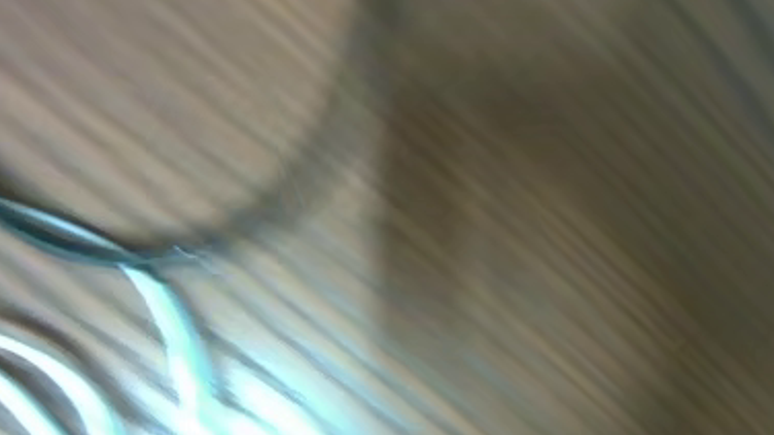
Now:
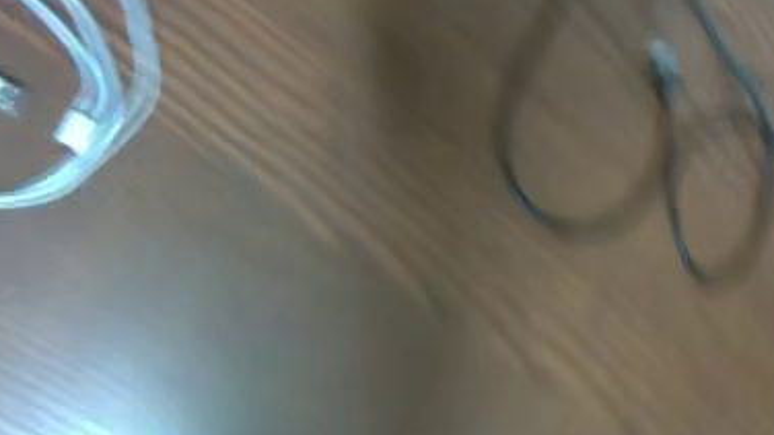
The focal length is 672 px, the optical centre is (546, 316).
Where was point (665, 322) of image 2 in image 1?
out of view
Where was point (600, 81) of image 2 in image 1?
out of view
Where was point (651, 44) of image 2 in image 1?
out of view
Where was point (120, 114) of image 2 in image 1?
out of view
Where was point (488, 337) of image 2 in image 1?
out of view
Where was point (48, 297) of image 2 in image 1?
out of view
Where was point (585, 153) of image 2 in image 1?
out of view
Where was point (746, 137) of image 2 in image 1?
out of view
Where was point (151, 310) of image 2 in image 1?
out of view
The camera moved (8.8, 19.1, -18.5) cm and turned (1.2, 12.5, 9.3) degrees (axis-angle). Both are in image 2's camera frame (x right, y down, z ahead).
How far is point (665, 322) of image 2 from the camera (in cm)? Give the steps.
In image 1: out of view, so can't triangulate
Depth ≈ 47.3 cm
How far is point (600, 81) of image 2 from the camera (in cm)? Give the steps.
In image 1: out of view, so can't triangulate
Depth ≈ 43.7 cm
